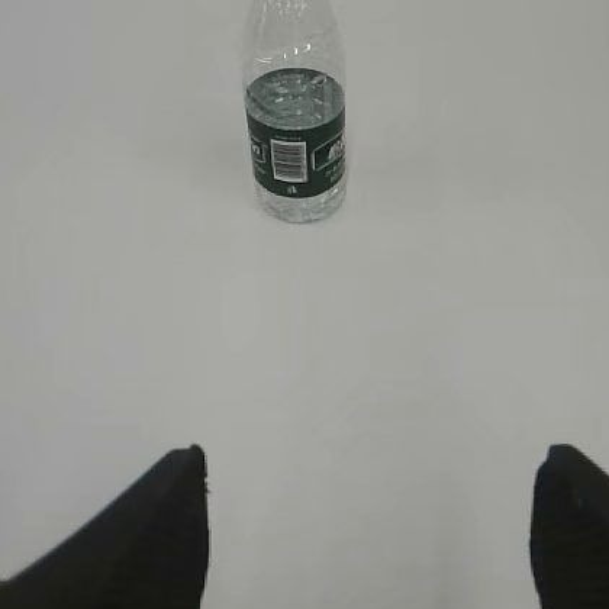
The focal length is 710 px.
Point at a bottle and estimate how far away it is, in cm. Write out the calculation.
Position in the image: (293, 50)
Opposite edges: (247, 111), (344, 110)
Size in pixels = sqrt((344 - 247)^2 + (111 - 110)^2) = 97 px
Physical size ≈ 5.7 cm
Depth = focal length * physical size / size in pixels = 710 * 5.7 / 97 = 41.7 cm
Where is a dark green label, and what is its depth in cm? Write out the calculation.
Position in the image: (297, 160)
Opposite edges: (250, 133), (342, 133)
Size in pixels = 342 - 250 = 92 px
Physical size ≈ 5.6 cm
Depth = focal length * physical size / size in pixels = 710 * 5.6 / 92 = 43.2 cm
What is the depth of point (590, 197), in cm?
50.7
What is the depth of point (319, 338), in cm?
41.4
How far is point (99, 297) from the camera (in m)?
0.42
